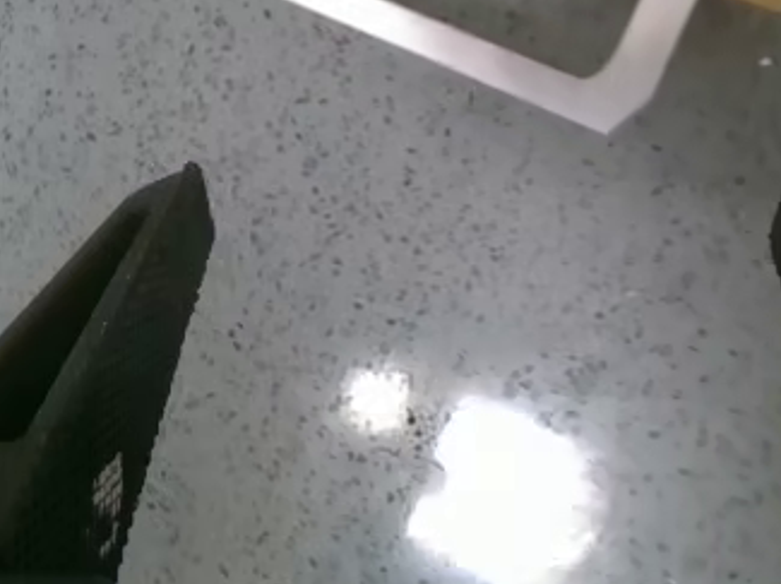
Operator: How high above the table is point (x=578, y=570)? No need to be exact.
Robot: It's 0 inches up.
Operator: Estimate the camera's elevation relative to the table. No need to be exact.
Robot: The camera is at 11 inches.
